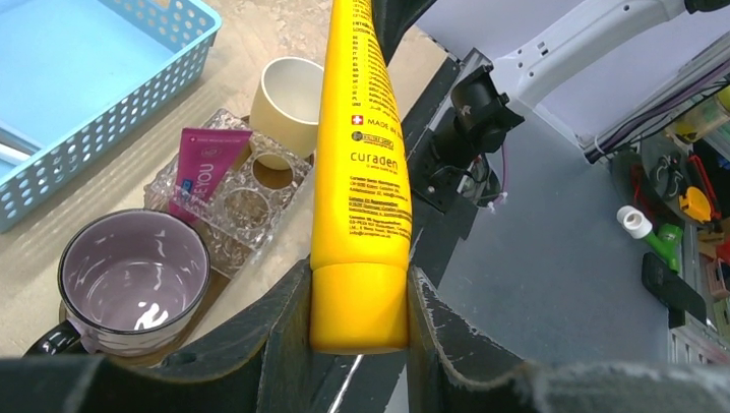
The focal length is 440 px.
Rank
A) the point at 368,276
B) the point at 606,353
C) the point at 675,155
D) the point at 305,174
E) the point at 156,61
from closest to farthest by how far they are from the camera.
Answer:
1. the point at 368,276
2. the point at 305,174
3. the point at 156,61
4. the point at 606,353
5. the point at 675,155

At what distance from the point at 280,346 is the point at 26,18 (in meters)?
0.552

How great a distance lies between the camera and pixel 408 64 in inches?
28.53

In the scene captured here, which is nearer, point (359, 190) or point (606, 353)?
point (359, 190)

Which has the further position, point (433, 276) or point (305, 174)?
point (433, 276)

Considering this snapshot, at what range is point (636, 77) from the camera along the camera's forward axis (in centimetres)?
72.2

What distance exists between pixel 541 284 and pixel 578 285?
7.6 centimetres

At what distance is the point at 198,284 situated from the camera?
1.044 feet

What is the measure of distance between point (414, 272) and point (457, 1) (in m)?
0.762

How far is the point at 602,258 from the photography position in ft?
2.266

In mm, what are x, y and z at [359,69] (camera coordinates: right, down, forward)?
(-2, -44, 142)

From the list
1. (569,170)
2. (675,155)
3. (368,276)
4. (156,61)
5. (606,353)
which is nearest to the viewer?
(368,276)

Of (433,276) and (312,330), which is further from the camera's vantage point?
(433,276)

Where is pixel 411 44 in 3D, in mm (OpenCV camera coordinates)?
(81, -283, 755)

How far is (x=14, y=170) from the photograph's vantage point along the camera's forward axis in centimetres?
32.1

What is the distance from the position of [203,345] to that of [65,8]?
566mm

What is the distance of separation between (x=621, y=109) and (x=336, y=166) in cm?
81.5

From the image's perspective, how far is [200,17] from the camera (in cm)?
47.7

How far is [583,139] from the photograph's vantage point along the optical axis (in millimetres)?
825

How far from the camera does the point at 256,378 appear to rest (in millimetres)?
79

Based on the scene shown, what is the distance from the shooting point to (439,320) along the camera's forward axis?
0.306 feet

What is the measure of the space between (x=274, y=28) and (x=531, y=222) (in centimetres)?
47.3

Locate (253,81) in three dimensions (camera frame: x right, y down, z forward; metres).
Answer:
(-0.141, -0.159, 0.563)
